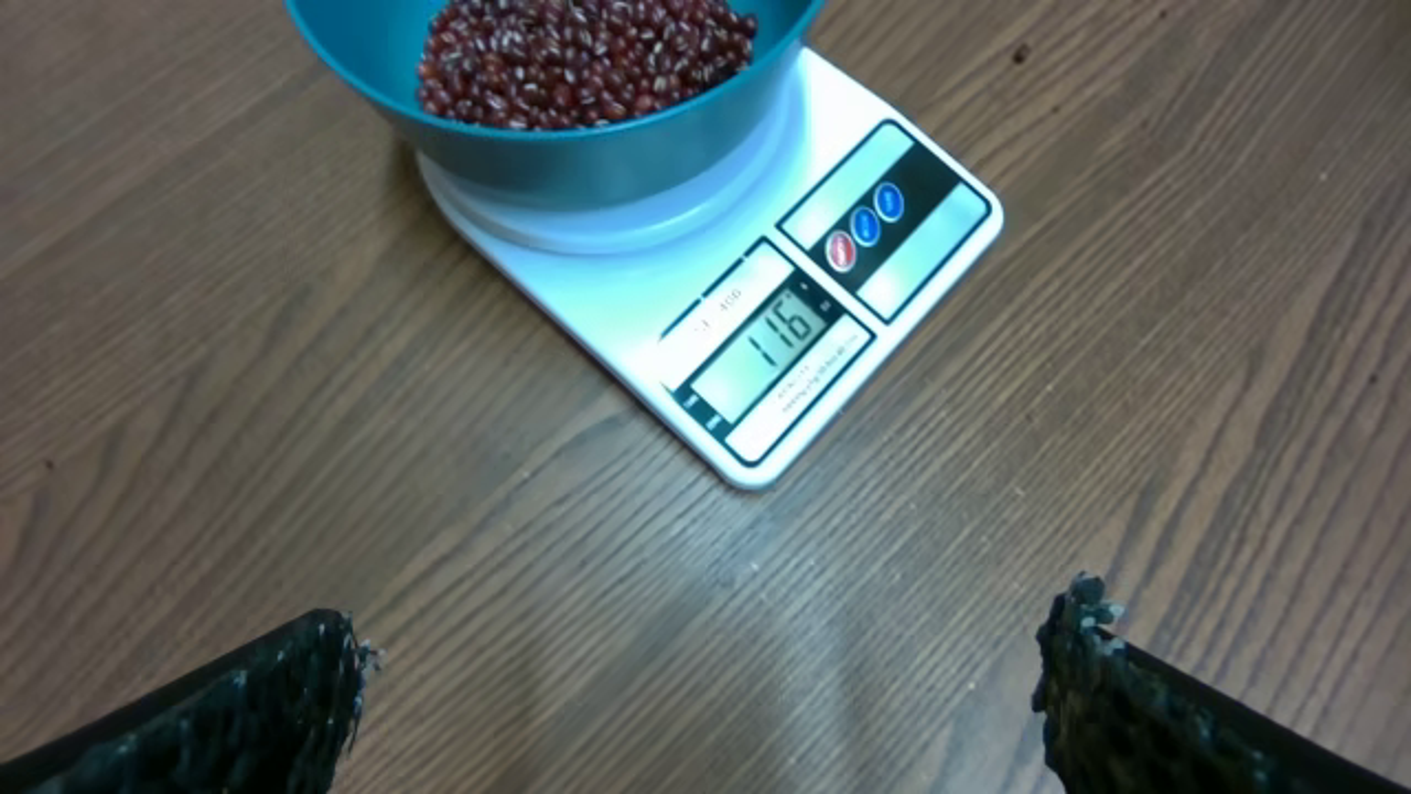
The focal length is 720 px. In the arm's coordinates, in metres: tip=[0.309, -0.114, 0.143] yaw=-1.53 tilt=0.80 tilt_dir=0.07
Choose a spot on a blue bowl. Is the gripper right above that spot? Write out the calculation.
Blue bowl: at (569, 168)
Spot straight below the gripper: (715, 653)
Gap right in the picture ≈ -0.040 m
Gap up in the picture ≈ 0.127 m
Picture right, in the arm's axes = (cos(yaw), sin(yaw)) = (cos(-1.53), sin(-1.53)) = (0.041, -0.999)
Picture up, in the arm's axes = (-sin(yaw), cos(yaw)) = (0.999, 0.041)
Move = gap right × picture right + gap up × picture up = -0.040 × (0.041, -0.999) + 0.127 × (0.999, 0.041) = (0.125, 0.045) m
Target = tip + move = (0.309, -0.114) + (0.125, 0.045) = (0.434, -0.069) m
Distance to move = √(0.125² + 0.045²) = 0.133 m
Lined up (within 0.02 m)? 0.133 ≥ 0.02, so no
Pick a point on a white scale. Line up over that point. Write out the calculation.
White scale: at (741, 287)
Spot straight below the gripper: (715, 653)
Gap right in the picture ≈ 0.009 m
Gap up in the picture ≈ 0.124 m
Picture right, in the arm's axes = (cos(yaw), sin(yaw)) = (cos(-1.53), sin(-1.53)) = (0.041, -0.999)
Picture up, in the arm's axes = (-sin(yaw), cos(yaw)) = (0.999, 0.041)
Move = gap right × picture right + gap up × picture up = 0.009 × (0.041, -0.999) + 0.124 × (0.999, 0.041) = (0.124, -0.004) m
Target = tip + move = (0.309, -0.114) + (0.124, -0.004) = (0.433, -0.118) m
Distance to move = √(0.124² + (-0.004)²) = 0.124 m
Lined up to begin with (within 0.02 m)? 0.124 ≥ 0.02, so no
